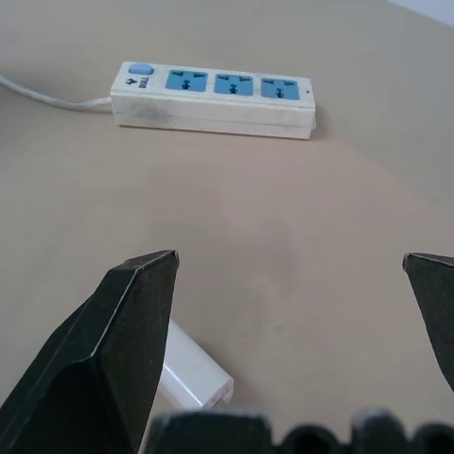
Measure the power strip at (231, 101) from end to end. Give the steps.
True size ~ 16.9 cm
Opposite edges: (110, 92), (314, 108)
Size in the image = sqrt((314 - 110)**2 + (108 - 92)**2) = 205 px
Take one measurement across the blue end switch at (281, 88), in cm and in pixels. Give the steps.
True size ~ 3.3 cm
Opposite edges: (261, 87), (298, 90)
Size in the image = sqrt((298 - 261)**2 + (90 - 87)**2) = 37 px
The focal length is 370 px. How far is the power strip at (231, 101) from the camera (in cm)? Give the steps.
Depth = focal length * true size / size in the image = 370 * 16.9 / 205 = 30.5 cm
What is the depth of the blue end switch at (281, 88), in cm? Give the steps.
Depth = focal length * true size / size in the image = 370 * 3.3 / 37 = 33.0 cm
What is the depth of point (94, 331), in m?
0.06
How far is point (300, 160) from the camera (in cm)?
32.9
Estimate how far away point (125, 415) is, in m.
0.06
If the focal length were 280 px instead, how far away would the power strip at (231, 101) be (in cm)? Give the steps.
Depth = focal length * true size / size in the image = 280 * 16.9 / 205 = 23.1 cm
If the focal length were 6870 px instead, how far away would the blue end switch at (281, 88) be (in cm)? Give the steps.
Depth = focal length * true size / size in the image = 6870 * 3.3 / 37 = 612.7 cm
